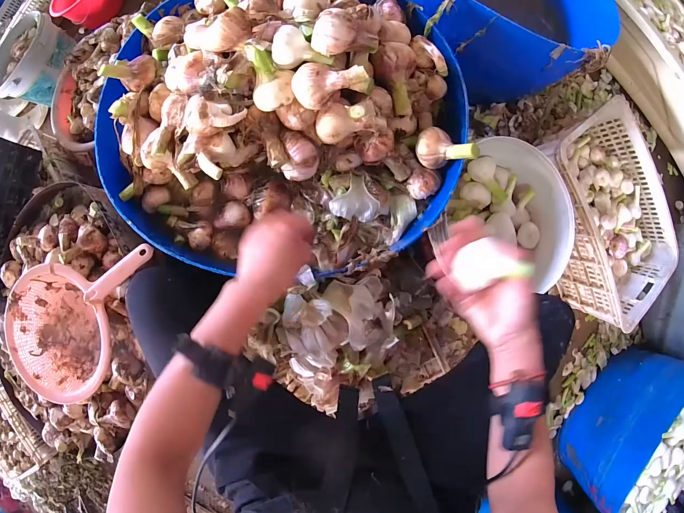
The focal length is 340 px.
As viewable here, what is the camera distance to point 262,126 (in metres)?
0.41

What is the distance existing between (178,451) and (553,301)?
558 mm

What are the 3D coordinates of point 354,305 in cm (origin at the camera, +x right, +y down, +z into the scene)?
(2.0, 7.6, 51.7)

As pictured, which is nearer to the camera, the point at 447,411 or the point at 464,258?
the point at 464,258

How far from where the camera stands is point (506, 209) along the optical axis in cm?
63.9

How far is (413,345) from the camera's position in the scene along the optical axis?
0.63 m

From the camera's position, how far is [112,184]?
44.5 cm

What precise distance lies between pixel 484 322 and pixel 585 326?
95.0 cm

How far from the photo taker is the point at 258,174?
505mm

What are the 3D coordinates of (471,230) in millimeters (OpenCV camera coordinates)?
(127, -26, 312)

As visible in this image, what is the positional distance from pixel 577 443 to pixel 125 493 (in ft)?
4.16

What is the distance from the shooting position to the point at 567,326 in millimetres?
433

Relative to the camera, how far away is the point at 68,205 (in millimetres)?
500

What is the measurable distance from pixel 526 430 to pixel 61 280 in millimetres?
699

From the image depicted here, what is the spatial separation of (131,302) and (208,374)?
205 millimetres

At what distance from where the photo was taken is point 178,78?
0.37 meters

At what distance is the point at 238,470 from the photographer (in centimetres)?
34.5

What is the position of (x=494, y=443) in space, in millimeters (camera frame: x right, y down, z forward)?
(168, 199, 293)

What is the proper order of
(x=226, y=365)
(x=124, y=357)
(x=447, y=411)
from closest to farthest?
(x=226, y=365)
(x=447, y=411)
(x=124, y=357)

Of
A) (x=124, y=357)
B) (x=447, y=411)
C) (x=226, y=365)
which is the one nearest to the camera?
(x=226, y=365)

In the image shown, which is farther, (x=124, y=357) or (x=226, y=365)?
(x=124, y=357)

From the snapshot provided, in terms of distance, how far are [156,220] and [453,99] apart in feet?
1.70
